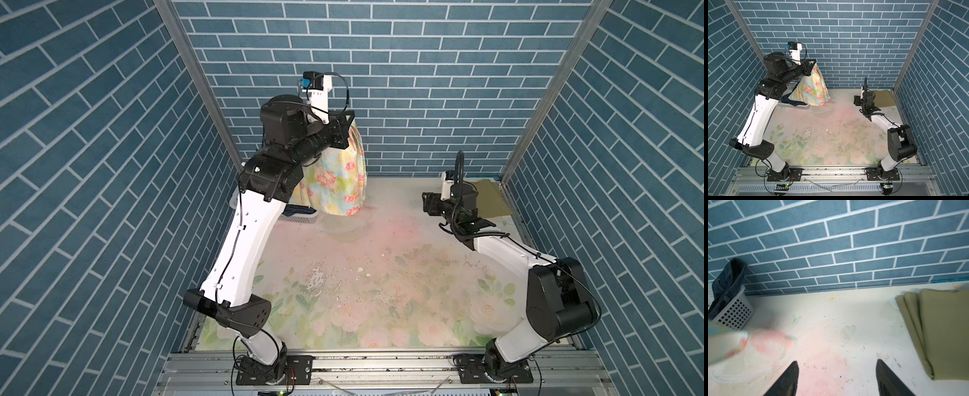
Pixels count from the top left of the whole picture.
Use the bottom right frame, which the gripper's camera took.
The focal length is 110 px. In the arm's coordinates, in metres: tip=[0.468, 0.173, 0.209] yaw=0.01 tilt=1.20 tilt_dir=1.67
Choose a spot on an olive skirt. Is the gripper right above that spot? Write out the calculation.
Olive skirt: pixel (953, 332)
Spot straight below the gripper: (855, 390)
Gap right in the image: about 0.232 m
Gap up in the image: about 0.088 m
Image right, in the arm's axes = (cos(yaw), sin(yaw)) = (cos(0.01), sin(0.01)) = (1.000, 0.010)
Image up, in the arm's axes = (-sin(yaw), cos(yaw)) = (-0.010, 1.000)
Move = gap right * image right + gap up * image up = 0.232 * (1.000, 0.010) + 0.088 * (-0.010, 1.000) = (0.231, 0.090) m
Goal = tip + move = (0.468, 0.173) + (0.231, 0.090) = (0.699, 0.263) m
Distance to move = sqrt(0.231^2 + 0.090^2) = 0.248 m
Lined up (within 0.02 m)? 0.248 >= 0.02, so no
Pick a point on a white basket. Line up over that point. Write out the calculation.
White basket: pixel (735, 312)
Spot straight below the gripper: (855, 390)
Gap right in the image: about -0.367 m
Gap up in the image: about 0.204 m
Image right, in the arm's axes = (cos(yaw), sin(yaw)) = (cos(0.01), sin(0.01)) = (1.000, 0.010)
Image up, in the arm's axes = (-sin(yaw), cos(yaw)) = (-0.010, 1.000)
Move = gap right * image right + gap up * image up = -0.367 * (1.000, 0.010) + 0.204 * (-0.010, 1.000) = (-0.369, 0.200) m
Goal = tip + move = (0.468, 0.173) + (-0.369, 0.200) = (0.099, 0.373) m
Distance to move = sqrt((-0.369)^2 + 0.200^2) = 0.420 m
Lined up before the move (within 0.02 m)? 0.420 >= 0.02, so no
